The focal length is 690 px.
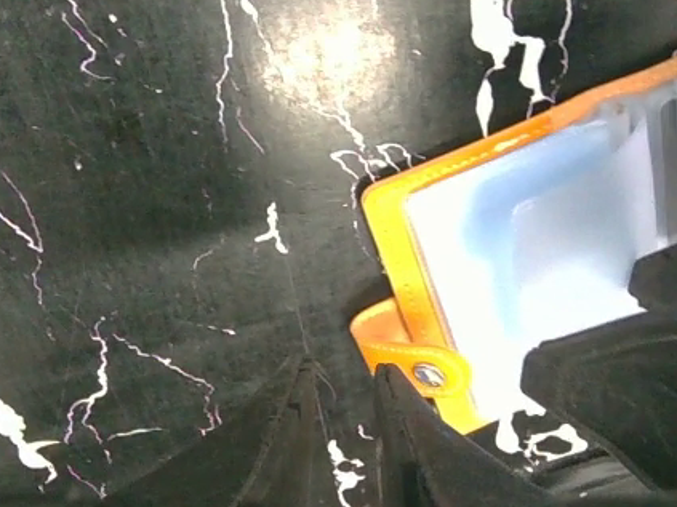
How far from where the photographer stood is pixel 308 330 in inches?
8.57

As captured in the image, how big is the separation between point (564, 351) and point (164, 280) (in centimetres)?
11.1

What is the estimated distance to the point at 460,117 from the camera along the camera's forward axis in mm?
195

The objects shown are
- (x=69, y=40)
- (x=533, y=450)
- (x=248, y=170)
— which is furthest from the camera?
(x=533, y=450)

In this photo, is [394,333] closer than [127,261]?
No

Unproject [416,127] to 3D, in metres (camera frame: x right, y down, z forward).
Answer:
(0.022, -0.035, 0.193)

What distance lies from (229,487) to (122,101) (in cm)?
12.1

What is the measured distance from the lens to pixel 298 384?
0.418 ft

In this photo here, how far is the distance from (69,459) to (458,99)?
16.5 centimetres

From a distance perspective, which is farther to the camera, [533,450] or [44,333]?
[533,450]

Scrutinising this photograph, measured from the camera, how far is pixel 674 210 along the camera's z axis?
8.47 inches

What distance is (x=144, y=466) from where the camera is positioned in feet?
0.75

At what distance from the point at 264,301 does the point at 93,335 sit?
0.05 metres

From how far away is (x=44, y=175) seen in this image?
0.581ft

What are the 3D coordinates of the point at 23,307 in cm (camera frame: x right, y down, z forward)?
(-8.8, 1.5, 19.3)

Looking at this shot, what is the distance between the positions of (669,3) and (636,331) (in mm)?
106

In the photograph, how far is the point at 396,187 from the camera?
0.20 meters

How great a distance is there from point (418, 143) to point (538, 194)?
0.127ft

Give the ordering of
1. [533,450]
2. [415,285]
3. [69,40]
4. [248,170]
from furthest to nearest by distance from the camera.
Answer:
[533,450] → [415,285] → [248,170] → [69,40]

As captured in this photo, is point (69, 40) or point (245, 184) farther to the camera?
point (245, 184)

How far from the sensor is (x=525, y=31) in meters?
0.19

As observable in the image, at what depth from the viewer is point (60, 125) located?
6.79 inches

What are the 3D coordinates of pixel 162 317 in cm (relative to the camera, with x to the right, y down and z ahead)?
(-5.2, 1.9, 20.4)
